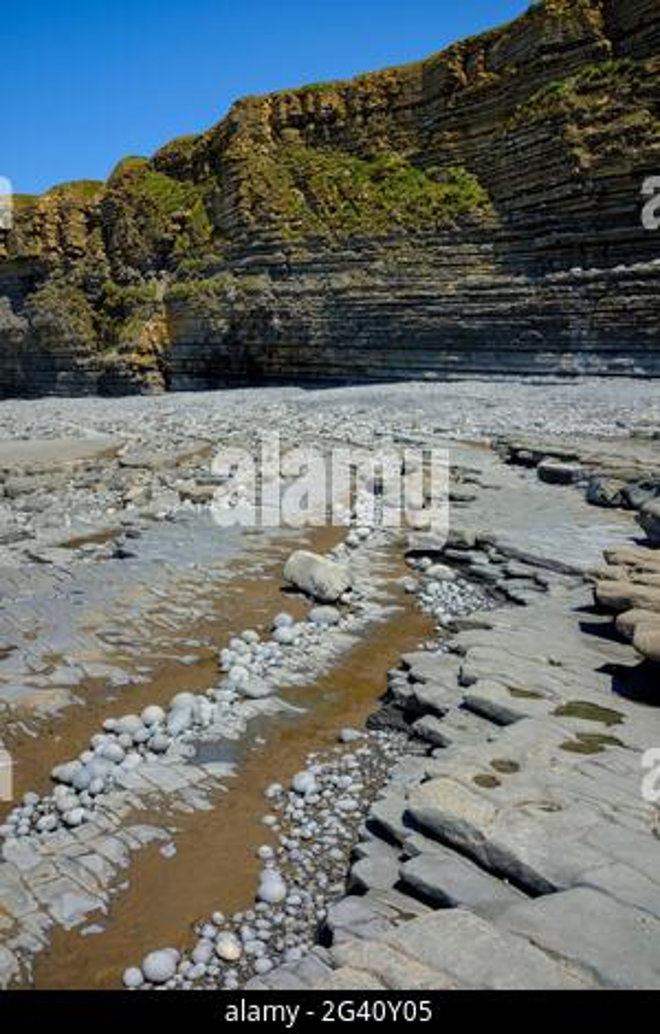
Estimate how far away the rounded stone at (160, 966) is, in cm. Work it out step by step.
Opposite edges: (141, 966), (177, 966)
Actual size ≈ 21.1 cm
Size in the image = 177 − 141 = 36 px
Focal length ≈ 750 px
Depth = focal length × actual size ÷ size in the image = 750 × 21.1 ÷ 36 = 439.6 cm
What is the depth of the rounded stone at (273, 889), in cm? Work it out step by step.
Opposite edges: (271, 869), (271, 904)
Actual size ≈ 23.8 cm
Size in the image = 904 − 869 = 35 px
Depth = focal length × actual size ÷ size in the image = 750 × 23.8 ÷ 35 = 510.0 cm
